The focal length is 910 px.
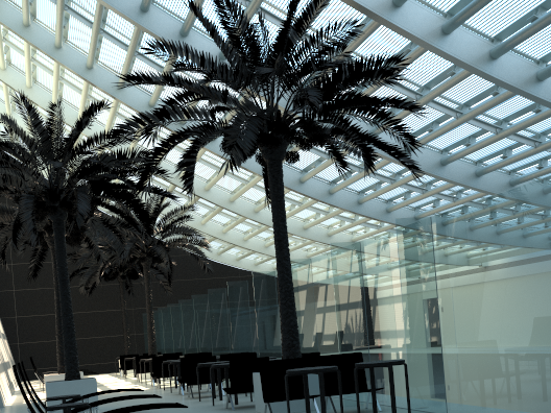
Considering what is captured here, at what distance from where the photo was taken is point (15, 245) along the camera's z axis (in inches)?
833

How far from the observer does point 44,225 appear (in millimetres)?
24433

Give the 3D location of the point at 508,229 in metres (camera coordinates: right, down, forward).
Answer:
(2.59, 0.25, 9.99)

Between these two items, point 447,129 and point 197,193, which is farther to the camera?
point 197,193

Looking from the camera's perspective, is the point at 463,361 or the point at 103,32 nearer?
the point at 463,361

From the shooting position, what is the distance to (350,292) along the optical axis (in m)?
14.6

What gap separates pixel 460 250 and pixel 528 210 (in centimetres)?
173

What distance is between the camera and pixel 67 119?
32194 mm

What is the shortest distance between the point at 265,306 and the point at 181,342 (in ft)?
46.6

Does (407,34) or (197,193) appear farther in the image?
(197,193)

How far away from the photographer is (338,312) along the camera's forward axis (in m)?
14.5

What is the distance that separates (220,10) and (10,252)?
30402 mm

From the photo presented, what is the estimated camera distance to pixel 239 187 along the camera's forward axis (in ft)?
106

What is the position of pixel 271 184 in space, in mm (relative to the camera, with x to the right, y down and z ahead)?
(-47, -349, 15121)

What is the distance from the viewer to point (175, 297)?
4483cm

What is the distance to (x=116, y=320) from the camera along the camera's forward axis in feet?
144

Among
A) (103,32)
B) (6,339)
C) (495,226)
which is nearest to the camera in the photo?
(495,226)

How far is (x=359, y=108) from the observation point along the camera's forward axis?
15.4m

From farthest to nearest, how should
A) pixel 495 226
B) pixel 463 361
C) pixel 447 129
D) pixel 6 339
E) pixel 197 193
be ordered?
pixel 6 339 > pixel 197 193 > pixel 447 129 > pixel 463 361 > pixel 495 226

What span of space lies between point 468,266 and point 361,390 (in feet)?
9.43

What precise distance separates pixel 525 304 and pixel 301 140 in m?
6.11

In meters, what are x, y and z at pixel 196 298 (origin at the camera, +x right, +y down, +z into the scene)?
(-2.41, 2.86, 28.24)

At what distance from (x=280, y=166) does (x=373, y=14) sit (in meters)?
2.96
